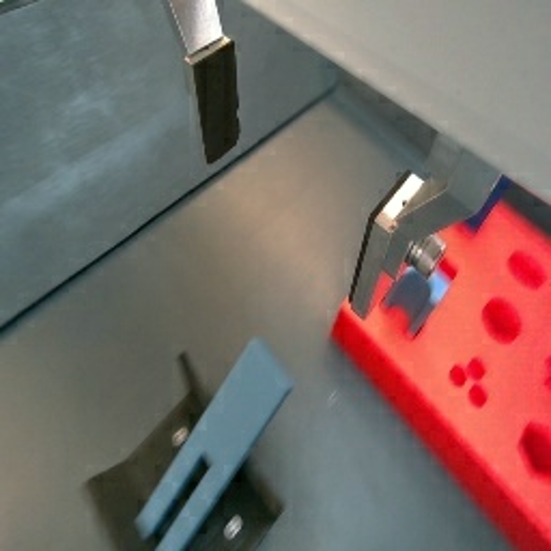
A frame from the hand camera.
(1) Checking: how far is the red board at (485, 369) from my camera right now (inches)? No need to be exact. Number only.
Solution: 12
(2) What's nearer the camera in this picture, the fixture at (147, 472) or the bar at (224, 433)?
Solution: bar
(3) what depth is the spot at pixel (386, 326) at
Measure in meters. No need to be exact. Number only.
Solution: 0.33
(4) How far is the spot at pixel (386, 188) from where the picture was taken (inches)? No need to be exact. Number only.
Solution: 19
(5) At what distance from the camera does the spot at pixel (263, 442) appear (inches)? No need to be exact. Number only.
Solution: 13
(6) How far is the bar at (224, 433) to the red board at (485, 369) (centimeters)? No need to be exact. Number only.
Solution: 25
